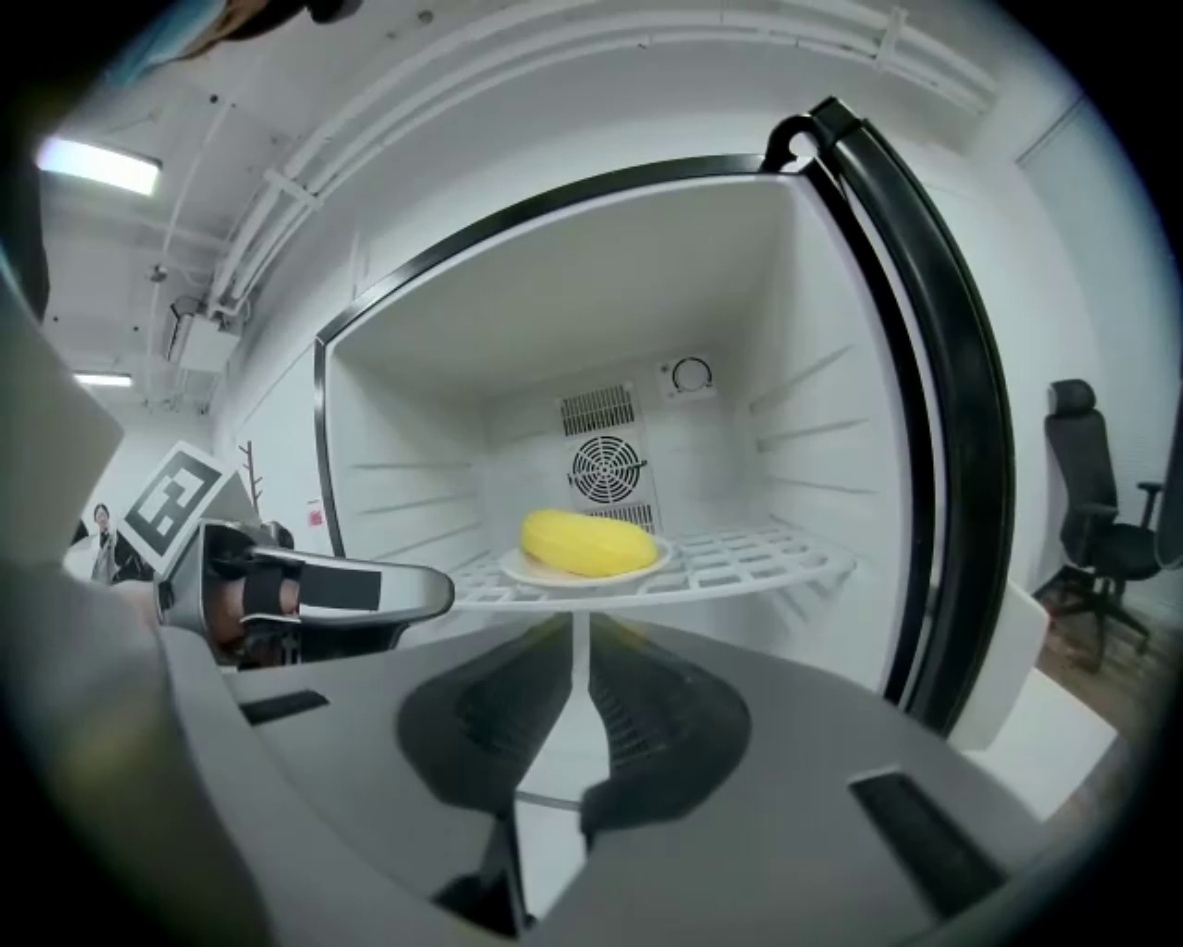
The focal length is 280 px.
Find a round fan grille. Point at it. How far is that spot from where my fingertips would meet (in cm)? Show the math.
Where the fingertips would meet: pixel (567, 605), depth ~ 10.7 cm
Round fan grille: pixel (605, 468), depth ~ 33.7 cm
Ahead = object depth - fingertip depth = 33.7 - 10.7 = 23.0 cm
Right of the fingertips ~ 3.2 cm
Down from the fingertips ~ -6.0 cm
Total distance = sqrt(ahead**2 + right**2 + down**2) = sqrt(23.0**2 + 3.2**2 + (-6.0)**2) = 24.0 cm
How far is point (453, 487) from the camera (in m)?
0.321
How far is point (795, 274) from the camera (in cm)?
13.3
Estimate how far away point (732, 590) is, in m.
0.152
